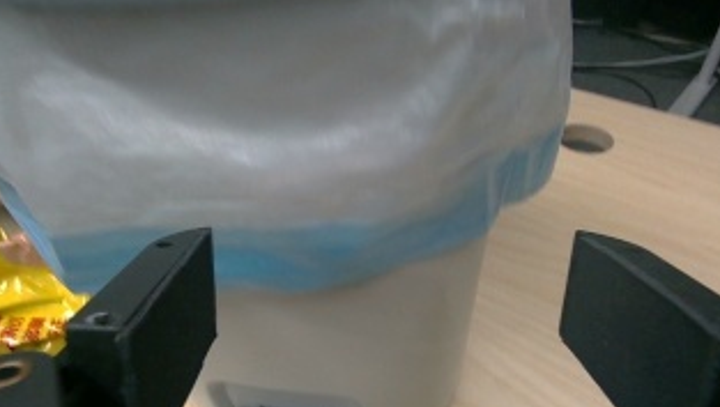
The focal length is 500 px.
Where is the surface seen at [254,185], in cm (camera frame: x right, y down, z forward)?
(-2.4, -0.4, 11.3)

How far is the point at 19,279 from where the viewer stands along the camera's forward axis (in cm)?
27.7

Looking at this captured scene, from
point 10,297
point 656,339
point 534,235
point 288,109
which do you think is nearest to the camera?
point 656,339

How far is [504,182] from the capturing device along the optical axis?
0.456 ft

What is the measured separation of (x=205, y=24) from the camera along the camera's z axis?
0.093 meters

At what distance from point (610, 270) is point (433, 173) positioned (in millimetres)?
43

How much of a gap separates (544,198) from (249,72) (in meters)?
0.344

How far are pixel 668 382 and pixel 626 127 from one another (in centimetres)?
45.2

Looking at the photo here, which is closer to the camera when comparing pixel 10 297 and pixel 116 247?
pixel 116 247

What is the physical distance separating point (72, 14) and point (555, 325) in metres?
0.300

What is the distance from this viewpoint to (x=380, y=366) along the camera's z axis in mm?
202

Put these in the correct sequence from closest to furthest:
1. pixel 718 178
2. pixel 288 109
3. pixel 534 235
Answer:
pixel 288 109 < pixel 534 235 < pixel 718 178

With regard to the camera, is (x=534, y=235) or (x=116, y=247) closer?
(x=116, y=247)

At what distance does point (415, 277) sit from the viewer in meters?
0.171

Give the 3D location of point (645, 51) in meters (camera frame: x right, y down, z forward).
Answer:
(1.151, -0.613, 2.081)

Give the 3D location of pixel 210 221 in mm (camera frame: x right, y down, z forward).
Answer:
(-37, 5, 121)

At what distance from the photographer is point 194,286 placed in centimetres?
8.5

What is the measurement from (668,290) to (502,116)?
57mm

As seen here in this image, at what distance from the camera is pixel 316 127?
0.359ft

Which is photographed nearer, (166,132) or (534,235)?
(166,132)

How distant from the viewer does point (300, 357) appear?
19.4cm

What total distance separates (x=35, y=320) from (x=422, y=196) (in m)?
0.258

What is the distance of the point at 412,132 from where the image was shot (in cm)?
10.8
